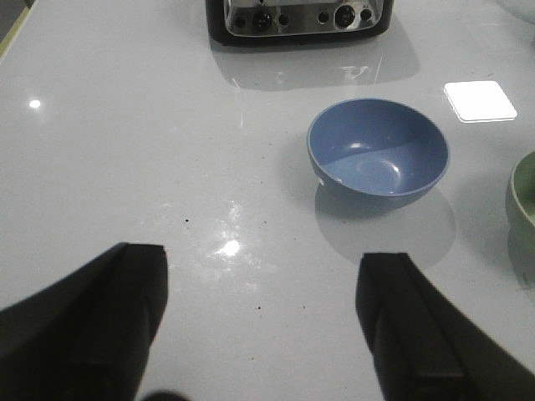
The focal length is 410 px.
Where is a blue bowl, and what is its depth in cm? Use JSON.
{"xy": [378, 154], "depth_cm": 45.3}
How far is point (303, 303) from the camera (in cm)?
35.0
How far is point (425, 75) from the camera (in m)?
0.556
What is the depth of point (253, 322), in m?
0.340
